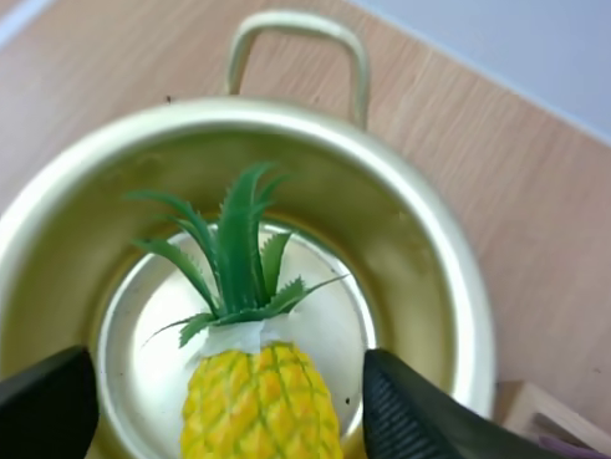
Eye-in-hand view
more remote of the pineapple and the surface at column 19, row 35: The surface at column 19, row 35.
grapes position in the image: Not in view.
